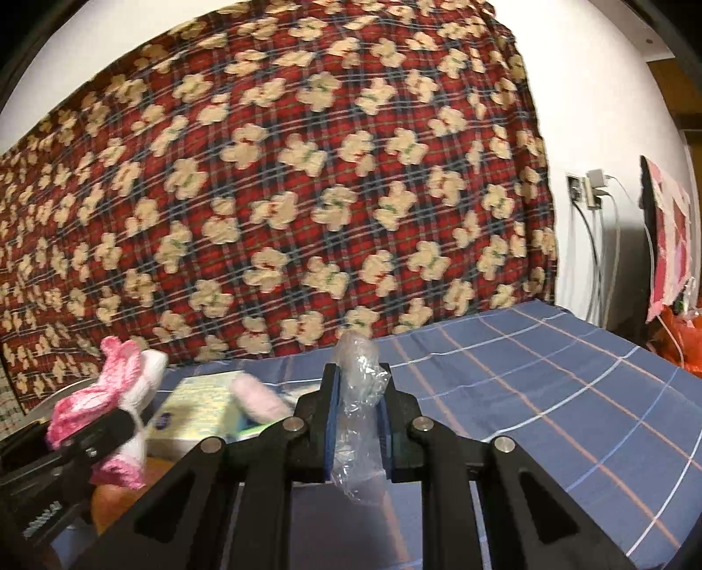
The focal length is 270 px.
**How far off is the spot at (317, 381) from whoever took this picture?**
approximately 0.365 meters

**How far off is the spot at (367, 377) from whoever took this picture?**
approximately 0.095 meters

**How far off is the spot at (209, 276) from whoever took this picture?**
approximately 0.396 meters

